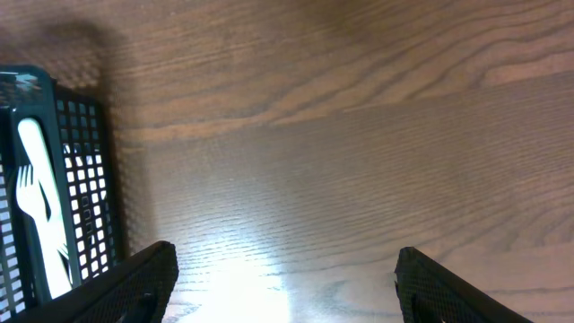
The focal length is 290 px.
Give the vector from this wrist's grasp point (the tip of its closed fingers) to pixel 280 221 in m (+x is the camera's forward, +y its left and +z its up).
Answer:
(0.221, 0.004, -0.031)

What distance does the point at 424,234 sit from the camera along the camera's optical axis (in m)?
0.31

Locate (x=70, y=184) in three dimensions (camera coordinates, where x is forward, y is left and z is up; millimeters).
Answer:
(240, 178, -20)

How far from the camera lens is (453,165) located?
30.6 cm

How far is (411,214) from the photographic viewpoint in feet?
1.02

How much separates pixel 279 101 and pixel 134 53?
16.1cm

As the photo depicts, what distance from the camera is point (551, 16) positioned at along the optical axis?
0.29 meters

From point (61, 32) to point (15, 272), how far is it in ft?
0.84

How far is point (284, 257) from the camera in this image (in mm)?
319

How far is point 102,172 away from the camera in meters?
0.30

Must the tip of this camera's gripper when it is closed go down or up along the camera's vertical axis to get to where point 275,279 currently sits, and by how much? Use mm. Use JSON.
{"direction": "down", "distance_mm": 97}

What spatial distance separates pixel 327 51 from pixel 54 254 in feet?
1.18

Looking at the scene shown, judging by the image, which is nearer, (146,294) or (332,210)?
(146,294)

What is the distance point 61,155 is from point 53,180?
0.339ft

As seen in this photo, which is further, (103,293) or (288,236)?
(288,236)

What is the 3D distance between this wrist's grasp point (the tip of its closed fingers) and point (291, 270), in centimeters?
24.1

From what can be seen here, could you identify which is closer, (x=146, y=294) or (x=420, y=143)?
(x=146, y=294)

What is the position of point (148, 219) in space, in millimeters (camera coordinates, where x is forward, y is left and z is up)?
(319, 150, -65)

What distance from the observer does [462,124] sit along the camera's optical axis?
0.993ft

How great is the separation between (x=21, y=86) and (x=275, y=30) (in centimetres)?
24.1

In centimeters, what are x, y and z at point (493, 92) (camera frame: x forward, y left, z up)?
(29.9, -21.7, 7.0)

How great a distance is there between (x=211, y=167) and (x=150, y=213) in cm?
8.6

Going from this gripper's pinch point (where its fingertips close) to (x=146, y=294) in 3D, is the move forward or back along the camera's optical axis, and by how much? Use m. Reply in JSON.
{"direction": "back", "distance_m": 0.017}

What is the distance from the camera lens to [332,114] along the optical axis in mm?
305

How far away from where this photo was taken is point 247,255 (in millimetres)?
319
